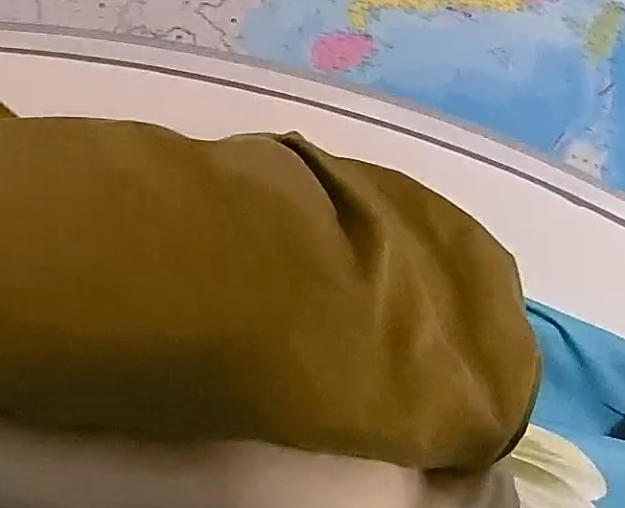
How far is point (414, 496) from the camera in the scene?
204mm

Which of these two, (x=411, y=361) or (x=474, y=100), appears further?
(x=474, y=100)

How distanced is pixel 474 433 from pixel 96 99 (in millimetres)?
299

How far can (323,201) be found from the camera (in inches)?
9.75

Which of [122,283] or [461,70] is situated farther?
[461,70]

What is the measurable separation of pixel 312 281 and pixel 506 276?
0.121 m

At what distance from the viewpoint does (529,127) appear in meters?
0.383

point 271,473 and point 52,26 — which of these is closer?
point 271,473

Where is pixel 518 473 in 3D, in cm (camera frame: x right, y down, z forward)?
(13.0, 12.1, 32.5)

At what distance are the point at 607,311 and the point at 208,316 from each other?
382 millimetres

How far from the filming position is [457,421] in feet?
0.672

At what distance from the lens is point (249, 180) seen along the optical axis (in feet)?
0.795

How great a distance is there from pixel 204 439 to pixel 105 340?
4.2 cm

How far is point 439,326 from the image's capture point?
0.226 m

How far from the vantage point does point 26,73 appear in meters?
0.349

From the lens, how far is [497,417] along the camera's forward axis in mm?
220

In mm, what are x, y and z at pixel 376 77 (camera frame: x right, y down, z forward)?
(45, -112, 368)

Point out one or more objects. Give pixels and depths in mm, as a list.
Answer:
- folded olive-brown garment (39, 290): 169 mm
- cream garment (39, 463): 151 mm
